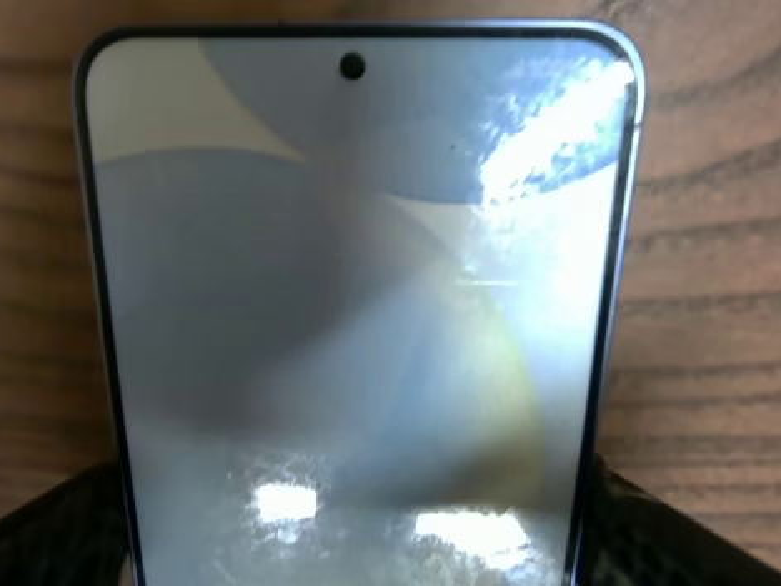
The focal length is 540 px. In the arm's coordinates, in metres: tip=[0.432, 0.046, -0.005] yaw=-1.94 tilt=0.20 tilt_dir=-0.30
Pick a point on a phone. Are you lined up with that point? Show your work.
Phone: pixel (360, 177)
Going straight down, the gripper lands at: (353, 491)
Error right in the image ≈ 0.001 m
Error up in the image ≈ 0.054 m
Image right, in the arm's axes = (cos(yaw), sin(yaw)) = (cos(-1.94), sin(-1.94)) = (-0.361, -0.933)
Image up, in the arm's axes = (-sin(yaw), cos(yaw)) = (0.933, -0.361)
Move = error right × image right + error up × image up = 0.001 × (-0.361, -0.933) + 0.054 × (0.933, -0.361) = (0.050, -0.020) m
Target = tip + move = (0.432, 0.046) + (0.050, -0.020) = (0.482, 0.026) m
Distance to move = √(0.050² + (-0.020)²) = 0.054 m
Lined up (within 0.02 m)? 0.054 ≥ 0.02, so no
